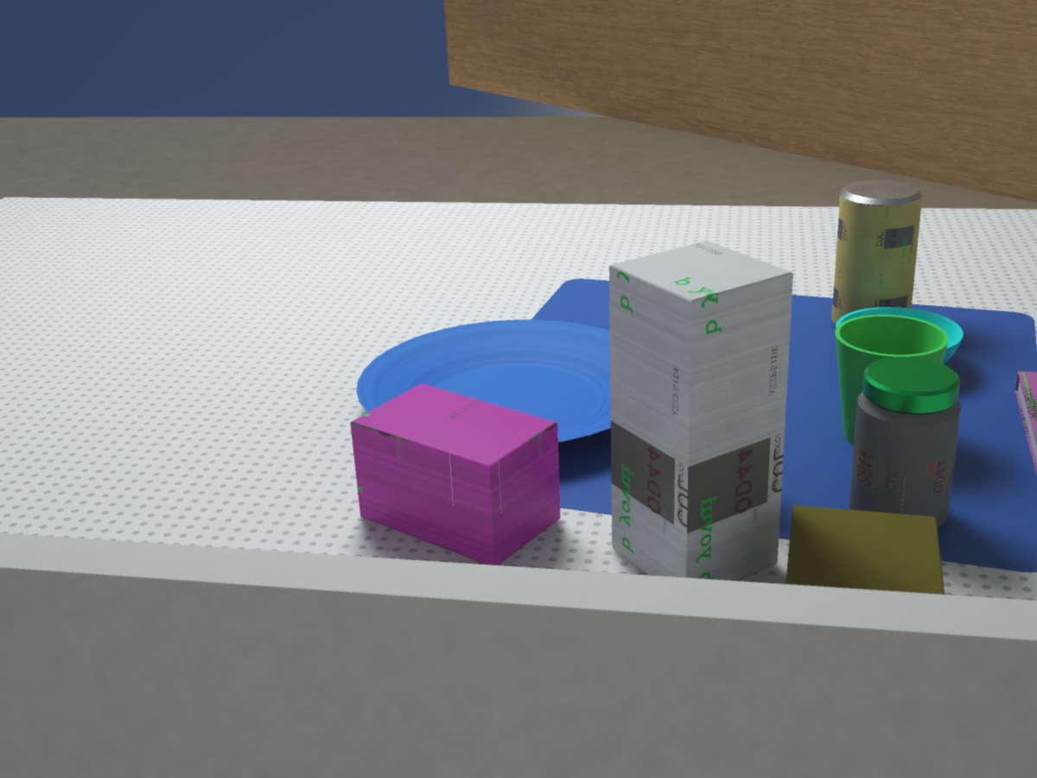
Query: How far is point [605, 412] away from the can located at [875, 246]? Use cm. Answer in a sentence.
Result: A straight line from point [605, 412] to the can located at [875, 246] would be 28.1 centimeters long.
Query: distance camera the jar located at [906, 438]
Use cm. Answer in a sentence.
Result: The distance from the camera to the jar located at [906, 438] comes out to 73.9 centimeters.
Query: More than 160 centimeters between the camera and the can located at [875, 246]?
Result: no
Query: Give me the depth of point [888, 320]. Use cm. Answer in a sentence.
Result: The z-distance from the camera to point [888, 320] is 89.4 centimeters.
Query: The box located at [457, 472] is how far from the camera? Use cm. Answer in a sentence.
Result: The box located at [457, 472] has a depth from the camera of 74.7 centimeters.
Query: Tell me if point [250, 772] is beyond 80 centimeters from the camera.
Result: no
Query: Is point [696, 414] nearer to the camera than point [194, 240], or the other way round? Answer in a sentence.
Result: For point [194, 240] versus point [696, 414], closer to the camera is point [696, 414].
